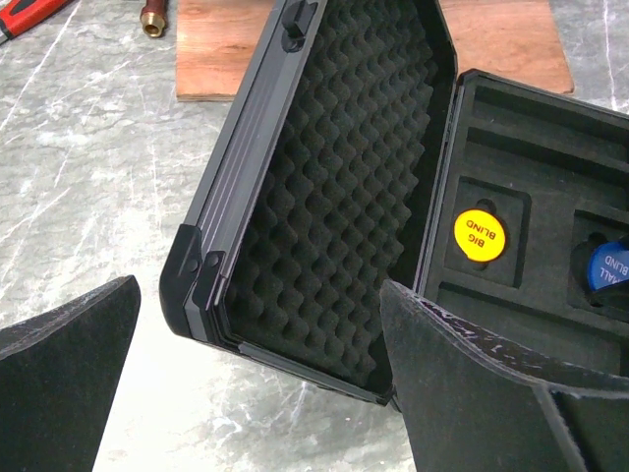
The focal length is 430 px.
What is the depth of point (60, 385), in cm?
9.5
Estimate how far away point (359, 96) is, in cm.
31.1
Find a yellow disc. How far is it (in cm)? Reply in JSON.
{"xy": [477, 228], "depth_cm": 38.4}
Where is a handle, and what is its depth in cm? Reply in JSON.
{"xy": [11, 22], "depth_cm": 44.2}
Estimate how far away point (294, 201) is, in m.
0.247
